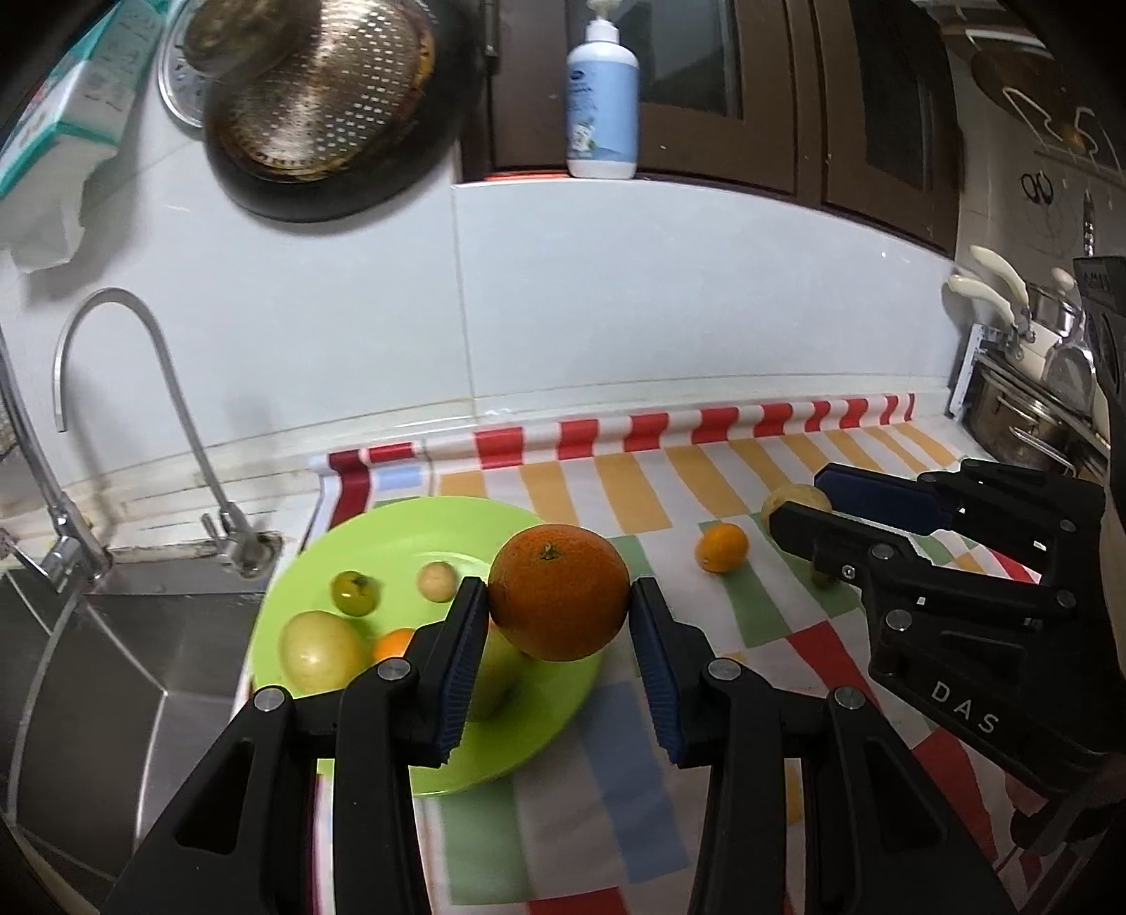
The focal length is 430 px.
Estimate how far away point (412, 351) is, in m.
0.339
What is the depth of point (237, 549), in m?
0.279
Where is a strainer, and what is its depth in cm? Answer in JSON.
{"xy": [302, 169], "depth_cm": 20.2}
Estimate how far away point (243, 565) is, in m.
0.300
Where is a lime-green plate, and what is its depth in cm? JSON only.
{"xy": [396, 538], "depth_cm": 30.0}
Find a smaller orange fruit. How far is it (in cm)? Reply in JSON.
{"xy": [721, 551], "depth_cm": 26.8}
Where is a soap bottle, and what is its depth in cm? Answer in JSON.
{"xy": [611, 125], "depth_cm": 26.2}
